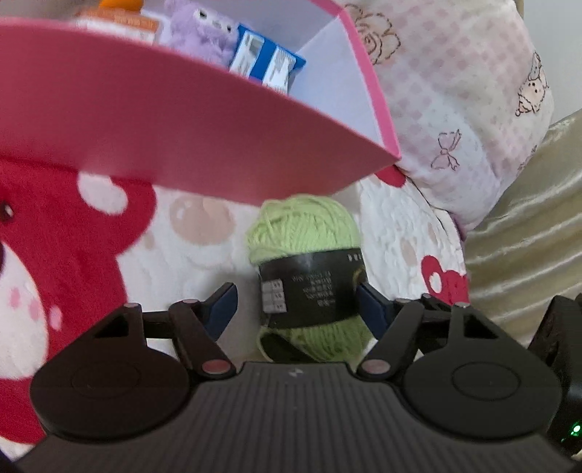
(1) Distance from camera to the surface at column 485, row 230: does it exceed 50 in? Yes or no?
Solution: no
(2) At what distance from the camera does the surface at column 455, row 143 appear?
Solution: 14 in
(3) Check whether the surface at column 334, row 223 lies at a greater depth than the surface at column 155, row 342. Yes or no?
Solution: yes
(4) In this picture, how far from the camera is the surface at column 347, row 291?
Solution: 6 in
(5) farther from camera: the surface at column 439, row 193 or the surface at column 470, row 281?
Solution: the surface at column 470, row 281
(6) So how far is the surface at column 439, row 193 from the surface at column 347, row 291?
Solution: 15 in
